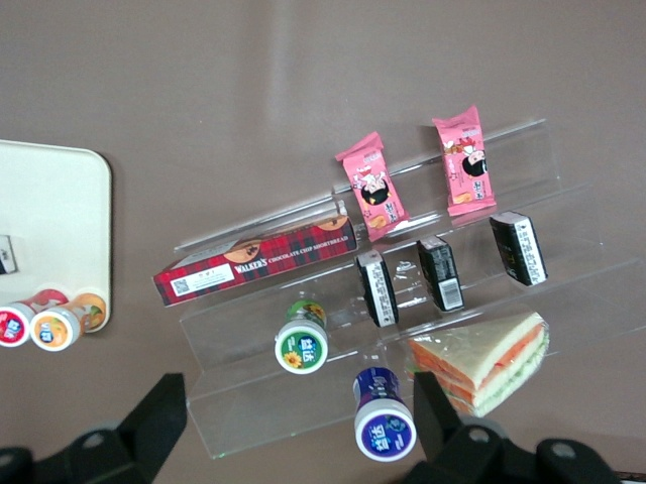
Q: The green-capped bottle — depth? Answer in a sentence.
A: Its depth is about 0.404 metres.
Q: the depth at the point at [478, 278]? Tell me briefly.
A: 0.558 metres, roughly.
Q: Where in the image do you see the blue-capped bottle, and how far from the camera (in m)?
A: [383, 417], 0.345 metres
Q: Depth reading at the red tartan biscuit box? Tell me briefly.
A: Approximately 0.447 metres.
Q: Give the depth of the point at [528, 279] relative to the camera. Tell me briefly.
A: 0.414 metres or so.
Q: Find the sandwich. Give the pixel, then the depth in m.
A: [485, 359], 0.330 metres
